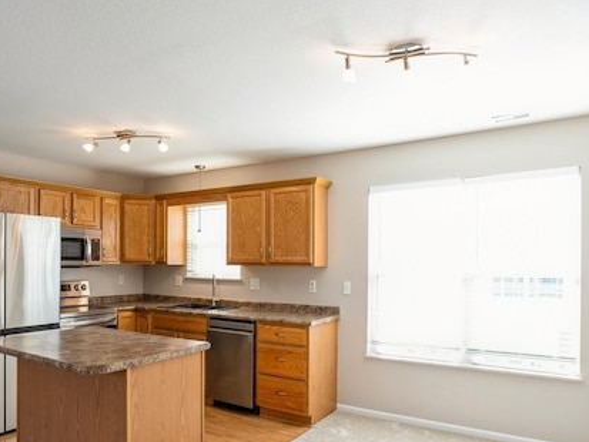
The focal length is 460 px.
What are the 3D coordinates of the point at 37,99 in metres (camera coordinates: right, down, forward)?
(-1.77, -0.84, 3.15)

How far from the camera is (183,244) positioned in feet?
19.0

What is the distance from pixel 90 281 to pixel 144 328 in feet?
3.20

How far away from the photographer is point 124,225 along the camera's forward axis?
18.2 ft

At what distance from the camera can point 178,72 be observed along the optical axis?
2724mm

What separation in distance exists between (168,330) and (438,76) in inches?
149

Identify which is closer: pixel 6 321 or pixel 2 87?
pixel 2 87

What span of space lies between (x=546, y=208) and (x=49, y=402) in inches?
150

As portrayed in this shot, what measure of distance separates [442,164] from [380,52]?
1914 mm

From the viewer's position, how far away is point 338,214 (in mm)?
4639

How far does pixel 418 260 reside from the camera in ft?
13.7

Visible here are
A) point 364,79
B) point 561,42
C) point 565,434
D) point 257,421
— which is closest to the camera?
point 561,42

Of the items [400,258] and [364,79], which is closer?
[364,79]

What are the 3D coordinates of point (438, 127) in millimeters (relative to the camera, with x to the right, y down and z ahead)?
(1182, -761, 3838)

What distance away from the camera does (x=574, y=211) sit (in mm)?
3567

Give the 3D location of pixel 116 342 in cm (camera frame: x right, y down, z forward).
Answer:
(-109, 75, 271)

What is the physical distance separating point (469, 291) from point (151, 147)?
327 centimetres

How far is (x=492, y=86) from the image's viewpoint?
2943 millimetres

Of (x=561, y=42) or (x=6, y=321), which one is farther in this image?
(x=6, y=321)

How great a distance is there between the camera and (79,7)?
2.02 m

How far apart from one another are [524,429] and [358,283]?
183 centimetres

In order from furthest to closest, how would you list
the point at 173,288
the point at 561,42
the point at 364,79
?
the point at 173,288, the point at 364,79, the point at 561,42

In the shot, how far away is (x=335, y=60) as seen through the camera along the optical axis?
8.44 feet
